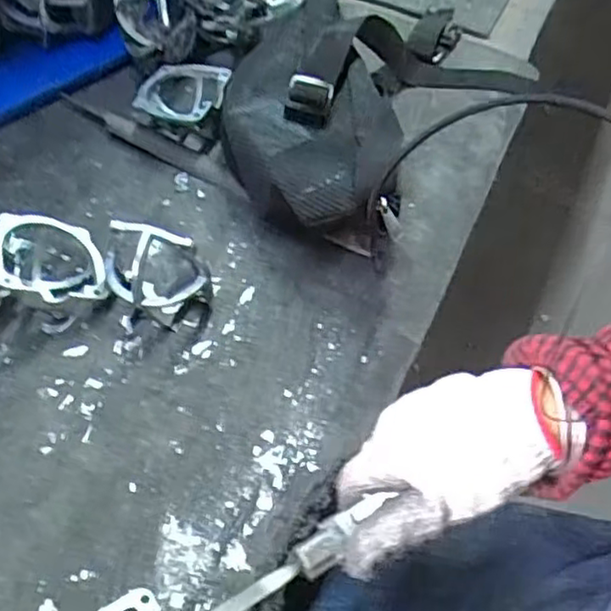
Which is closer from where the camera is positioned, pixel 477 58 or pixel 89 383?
pixel 89 383

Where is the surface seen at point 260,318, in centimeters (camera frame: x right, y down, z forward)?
(-3.7, 1.1, 54.6)

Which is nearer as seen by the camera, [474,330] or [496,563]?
[496,563]

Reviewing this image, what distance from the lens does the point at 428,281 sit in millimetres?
584

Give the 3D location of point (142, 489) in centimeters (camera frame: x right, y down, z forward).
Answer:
(-11.3, 12.8, 46.4)

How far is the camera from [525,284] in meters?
1.75

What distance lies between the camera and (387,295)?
0.57 m

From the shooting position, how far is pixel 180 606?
424 millimetres

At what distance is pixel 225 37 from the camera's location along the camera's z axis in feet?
2.42

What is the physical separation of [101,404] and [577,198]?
136.7 cm

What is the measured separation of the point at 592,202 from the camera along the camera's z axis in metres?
1.61

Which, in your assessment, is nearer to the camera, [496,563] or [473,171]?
[496,563]

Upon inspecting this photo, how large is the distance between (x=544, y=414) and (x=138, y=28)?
55.4 centimetres

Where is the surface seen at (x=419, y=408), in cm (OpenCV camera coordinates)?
(7.3, 6.6, 42.7)

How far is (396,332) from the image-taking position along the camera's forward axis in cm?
55.5

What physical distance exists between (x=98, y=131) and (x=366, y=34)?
27.5 cm

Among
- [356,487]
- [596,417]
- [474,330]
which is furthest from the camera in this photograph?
[474,330]

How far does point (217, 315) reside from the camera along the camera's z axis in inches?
21.38

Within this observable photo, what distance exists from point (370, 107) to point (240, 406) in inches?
11.68

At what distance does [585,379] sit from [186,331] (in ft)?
0.97

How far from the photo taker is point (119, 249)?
20.93 inches

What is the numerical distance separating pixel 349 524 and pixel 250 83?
0.41 m

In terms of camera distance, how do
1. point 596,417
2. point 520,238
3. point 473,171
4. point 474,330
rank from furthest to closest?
point 474,330, point 520,238, point 473,171, point 596,417
